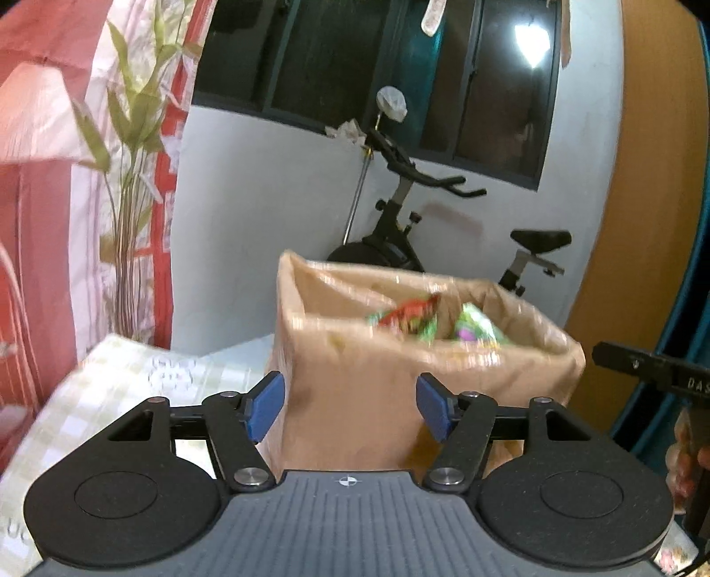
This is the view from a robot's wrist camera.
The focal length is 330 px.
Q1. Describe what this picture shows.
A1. A black two-fingered gripper faces an open brown box with colorful packages inside, with an exercise bike and a dark window behind it.

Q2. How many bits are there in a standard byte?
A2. Eight bits

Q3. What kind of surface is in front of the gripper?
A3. A table with a checked cloth

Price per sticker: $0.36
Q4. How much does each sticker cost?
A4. Each sticker costs $0.36.

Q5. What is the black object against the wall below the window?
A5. It is an exercise bike.

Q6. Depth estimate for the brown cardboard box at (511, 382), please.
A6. roughly 246mm

